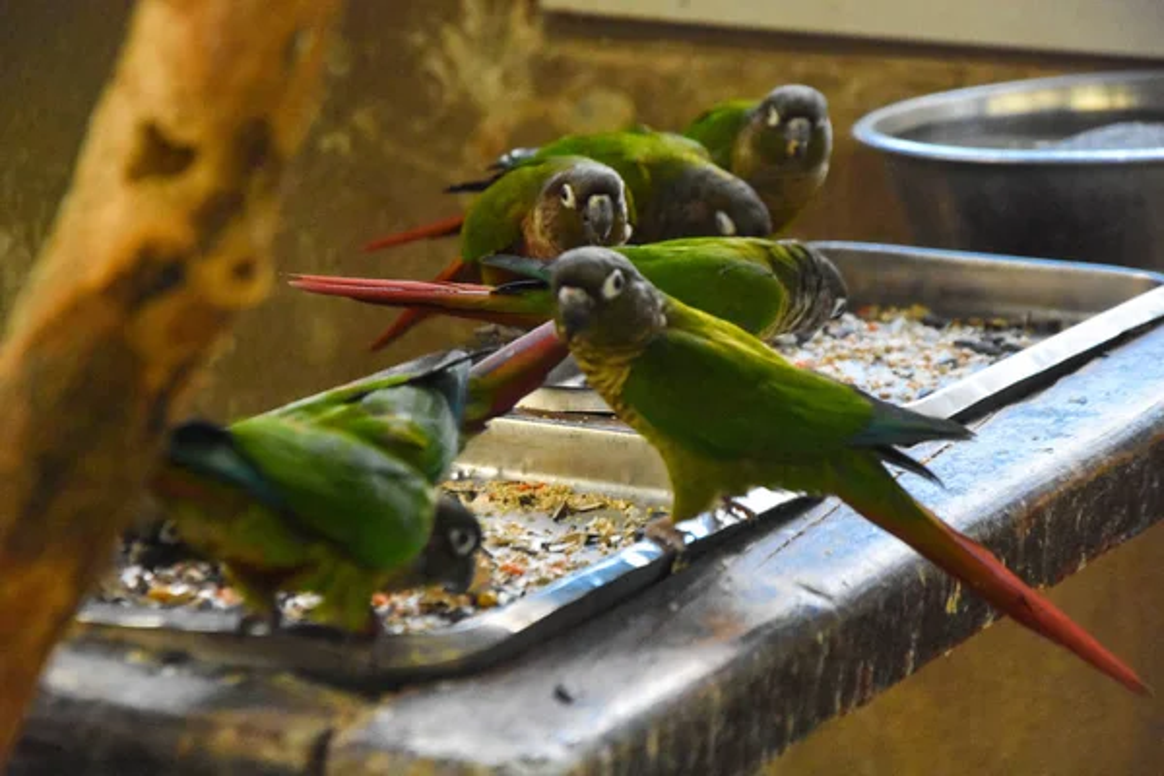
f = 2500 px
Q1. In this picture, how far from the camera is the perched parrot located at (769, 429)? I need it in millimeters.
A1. 825 millimetres.

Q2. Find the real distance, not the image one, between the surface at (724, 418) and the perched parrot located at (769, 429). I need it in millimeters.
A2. 15 millimetres.

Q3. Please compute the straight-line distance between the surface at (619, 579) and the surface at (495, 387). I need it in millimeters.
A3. 74 millimetres.

